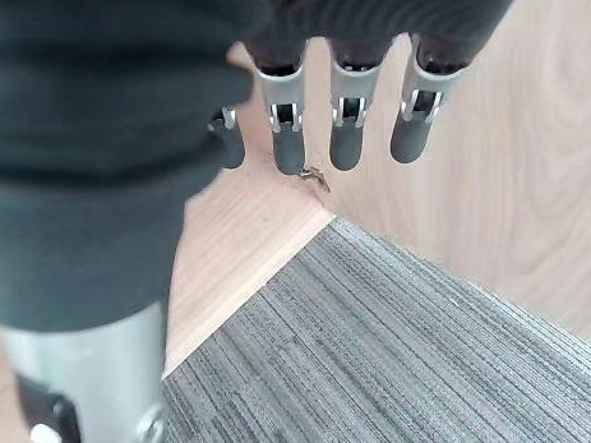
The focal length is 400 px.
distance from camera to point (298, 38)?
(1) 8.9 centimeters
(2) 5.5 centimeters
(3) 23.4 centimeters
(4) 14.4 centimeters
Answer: (1)
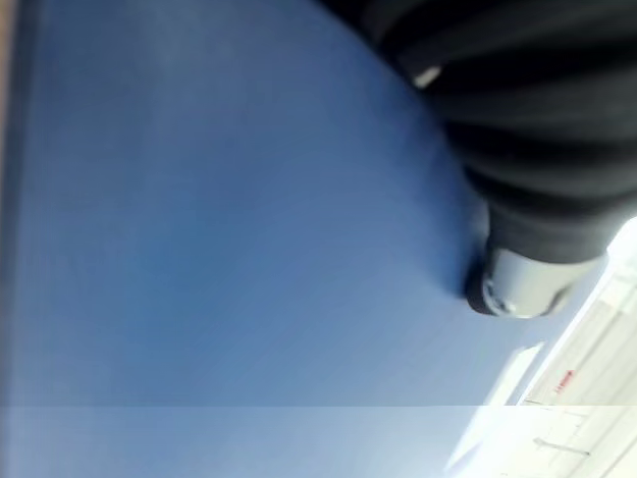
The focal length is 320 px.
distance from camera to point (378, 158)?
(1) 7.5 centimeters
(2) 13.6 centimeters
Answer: (1)
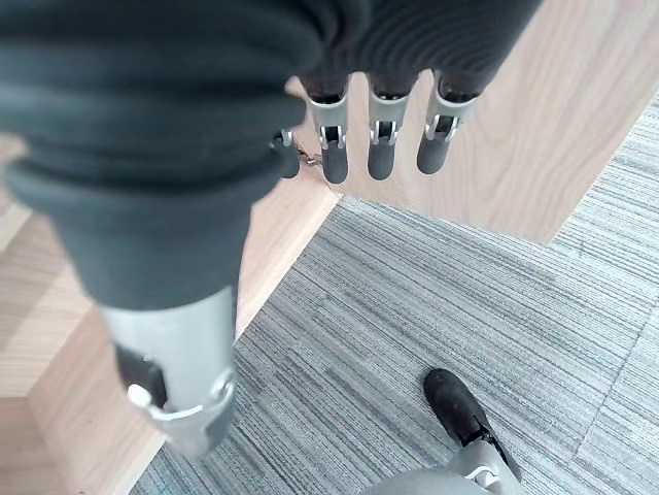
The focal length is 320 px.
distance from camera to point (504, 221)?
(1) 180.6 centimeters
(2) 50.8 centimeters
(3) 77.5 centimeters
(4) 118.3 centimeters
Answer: (2)
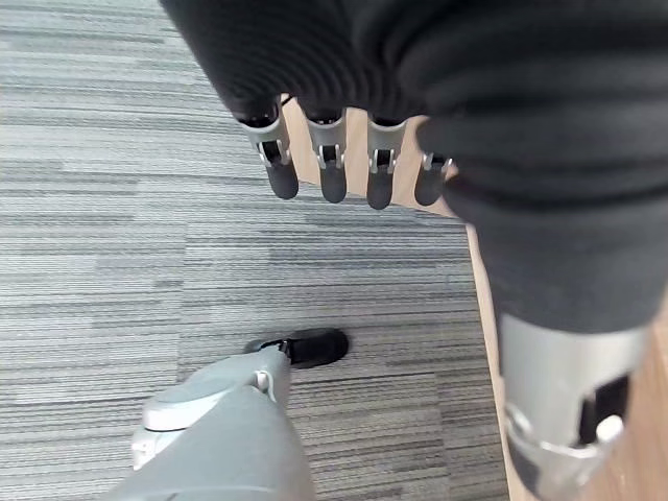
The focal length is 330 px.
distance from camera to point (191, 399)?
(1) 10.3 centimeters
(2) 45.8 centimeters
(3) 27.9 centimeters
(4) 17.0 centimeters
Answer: (3)
